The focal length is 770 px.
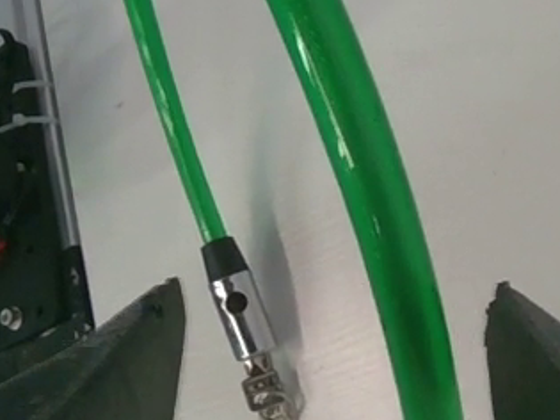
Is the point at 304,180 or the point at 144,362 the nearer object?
the point at 144,362

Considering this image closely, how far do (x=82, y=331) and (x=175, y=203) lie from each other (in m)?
0.093

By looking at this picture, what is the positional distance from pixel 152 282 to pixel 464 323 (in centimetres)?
18.3

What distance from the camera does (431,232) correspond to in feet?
1.118

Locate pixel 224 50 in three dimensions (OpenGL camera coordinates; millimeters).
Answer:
(-30, 88, -431)

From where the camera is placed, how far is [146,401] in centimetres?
12.0

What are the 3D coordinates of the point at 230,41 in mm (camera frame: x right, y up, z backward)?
(-27, 93, -430)

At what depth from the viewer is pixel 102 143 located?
1.553 feet

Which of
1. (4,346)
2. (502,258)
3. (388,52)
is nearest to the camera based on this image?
(502,258)

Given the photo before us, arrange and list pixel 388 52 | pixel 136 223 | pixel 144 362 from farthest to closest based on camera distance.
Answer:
pixel 136 223 > pixel 388 52 > pixel 144 362

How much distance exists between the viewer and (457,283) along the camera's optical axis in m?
0.329

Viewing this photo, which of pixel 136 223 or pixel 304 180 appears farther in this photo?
pixel 136 223

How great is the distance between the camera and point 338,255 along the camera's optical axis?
367 millimetres

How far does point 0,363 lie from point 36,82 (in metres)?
0.179

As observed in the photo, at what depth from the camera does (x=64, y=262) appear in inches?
18.30

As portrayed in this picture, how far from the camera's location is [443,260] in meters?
0.335

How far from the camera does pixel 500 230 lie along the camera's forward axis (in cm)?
32.3

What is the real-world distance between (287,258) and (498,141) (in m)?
0.119

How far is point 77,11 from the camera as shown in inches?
20.08

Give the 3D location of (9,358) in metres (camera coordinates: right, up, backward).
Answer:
(-0.161, -0.089, -0.473)

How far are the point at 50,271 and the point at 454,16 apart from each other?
0.892 feet

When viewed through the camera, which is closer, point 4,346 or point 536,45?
point 536,45

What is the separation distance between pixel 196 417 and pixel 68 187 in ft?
0.573
